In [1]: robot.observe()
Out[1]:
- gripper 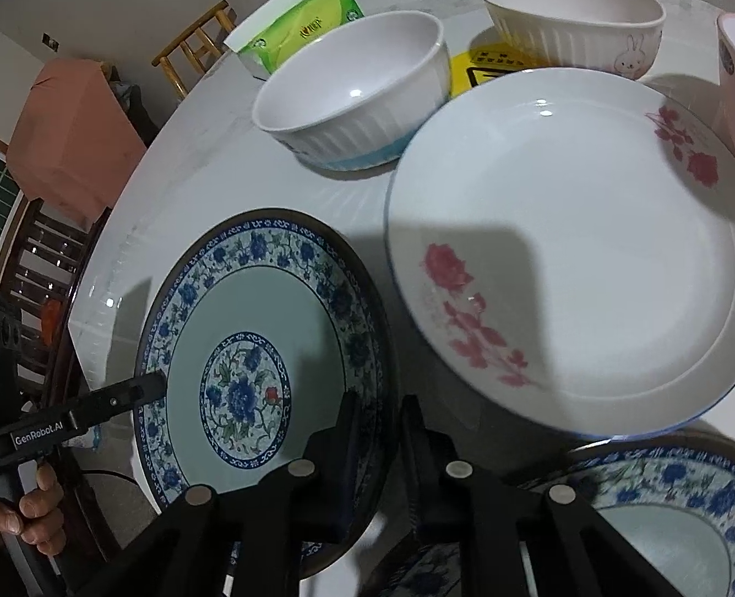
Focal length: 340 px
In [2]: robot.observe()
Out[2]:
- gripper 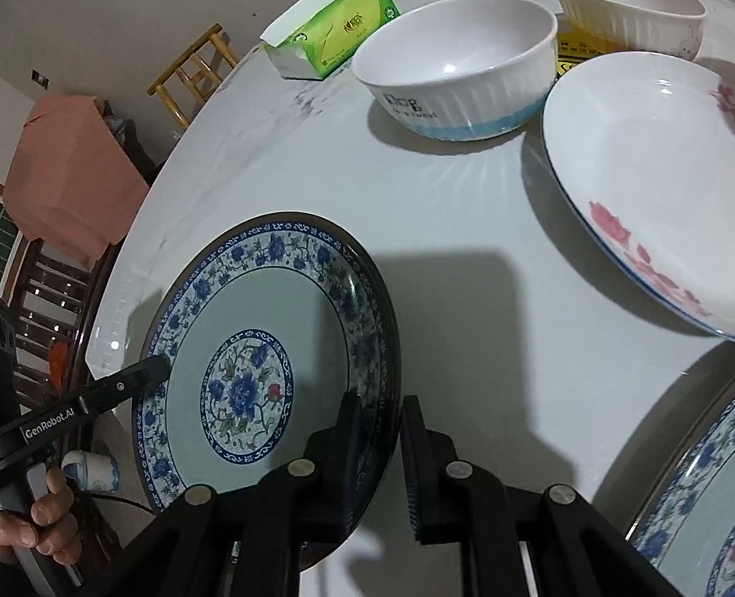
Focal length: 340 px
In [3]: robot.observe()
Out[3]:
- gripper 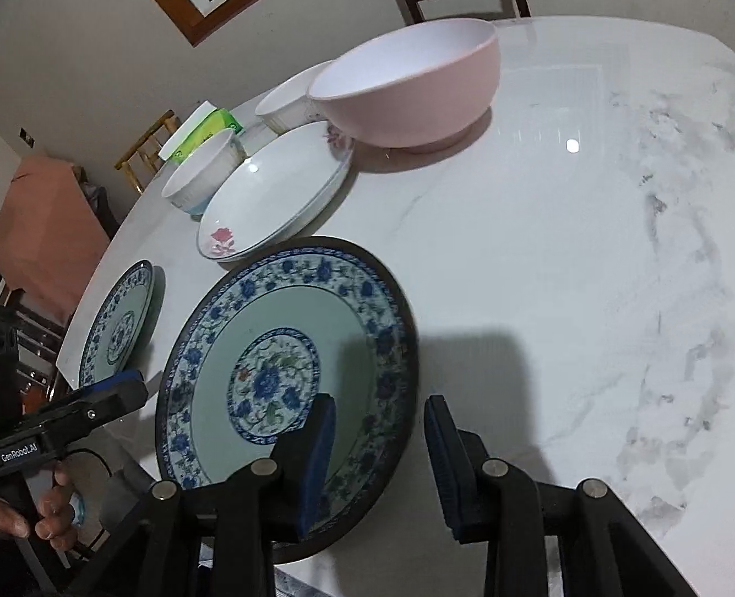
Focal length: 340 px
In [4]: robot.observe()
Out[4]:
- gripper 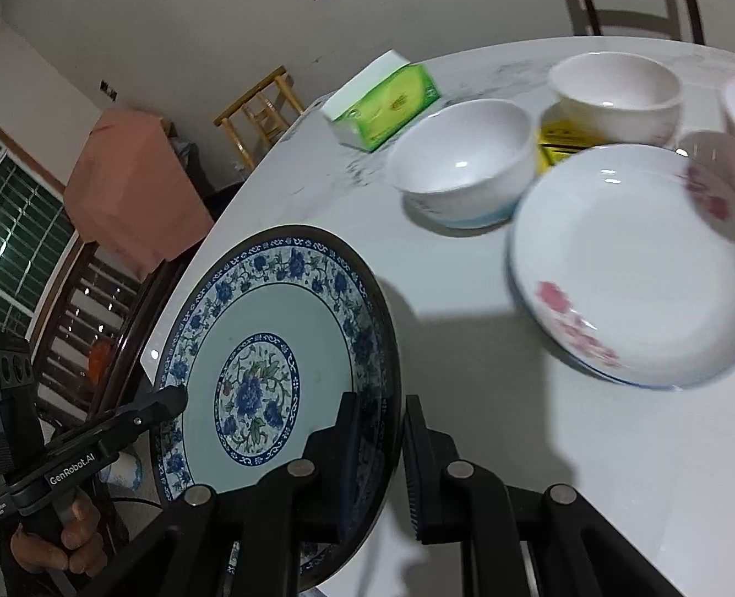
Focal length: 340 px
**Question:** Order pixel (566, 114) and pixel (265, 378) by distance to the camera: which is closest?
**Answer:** pixel (265, 378)

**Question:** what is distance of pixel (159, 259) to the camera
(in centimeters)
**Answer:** about 193.7 centimetres

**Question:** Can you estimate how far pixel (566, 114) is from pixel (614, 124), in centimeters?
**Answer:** about 5.2 centimetres

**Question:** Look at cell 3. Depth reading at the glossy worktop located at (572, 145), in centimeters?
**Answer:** about 19.1 centimetres

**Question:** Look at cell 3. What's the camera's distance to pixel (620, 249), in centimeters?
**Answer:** about 14.2 centimetres

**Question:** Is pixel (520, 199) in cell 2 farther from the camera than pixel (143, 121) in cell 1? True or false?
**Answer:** false

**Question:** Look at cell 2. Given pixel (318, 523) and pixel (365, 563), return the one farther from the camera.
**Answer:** pixel (365, 563)

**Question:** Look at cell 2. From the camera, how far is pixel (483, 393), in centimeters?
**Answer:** about 12.7 centimetres

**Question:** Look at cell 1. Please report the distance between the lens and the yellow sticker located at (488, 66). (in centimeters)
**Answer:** about 18.6 centimetres

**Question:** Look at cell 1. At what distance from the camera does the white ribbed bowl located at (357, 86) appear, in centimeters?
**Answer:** about 20.0 centimetres

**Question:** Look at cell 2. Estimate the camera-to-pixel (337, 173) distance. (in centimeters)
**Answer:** about 22.1 centimetres

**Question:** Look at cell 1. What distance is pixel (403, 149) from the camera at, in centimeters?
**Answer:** about 15.9 centimetres

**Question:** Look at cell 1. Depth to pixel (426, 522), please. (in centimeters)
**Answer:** about 6.2 centimetres

